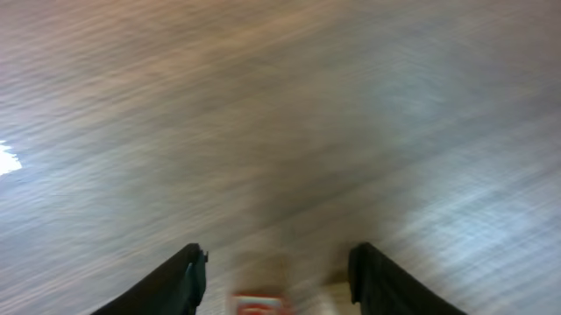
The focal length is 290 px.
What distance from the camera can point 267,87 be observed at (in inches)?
5.40

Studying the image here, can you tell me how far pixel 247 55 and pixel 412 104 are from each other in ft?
0.29

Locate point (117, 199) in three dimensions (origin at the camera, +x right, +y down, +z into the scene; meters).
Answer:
(-0.076, 0.019, 0.131)

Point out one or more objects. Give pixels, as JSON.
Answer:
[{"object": "red block", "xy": [259, 304]}]

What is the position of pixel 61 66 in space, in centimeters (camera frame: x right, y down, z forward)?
(-9.5, -4.0, 12.2)

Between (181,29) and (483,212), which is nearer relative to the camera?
(181,29)

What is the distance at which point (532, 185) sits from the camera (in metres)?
0.17

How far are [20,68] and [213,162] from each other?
3.51 inches

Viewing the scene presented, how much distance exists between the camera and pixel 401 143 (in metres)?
0.15

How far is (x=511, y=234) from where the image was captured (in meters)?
0.17

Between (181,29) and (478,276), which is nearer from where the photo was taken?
(181,29)

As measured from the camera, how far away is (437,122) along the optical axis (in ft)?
0.51

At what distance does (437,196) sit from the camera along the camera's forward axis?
0.520ft

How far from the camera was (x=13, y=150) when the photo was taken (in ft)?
0.40

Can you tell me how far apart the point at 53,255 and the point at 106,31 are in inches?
4.08

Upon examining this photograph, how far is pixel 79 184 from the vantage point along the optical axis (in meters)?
0.13

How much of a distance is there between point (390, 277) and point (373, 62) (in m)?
0.11

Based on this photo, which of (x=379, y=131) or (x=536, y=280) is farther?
(x=536, y=280)
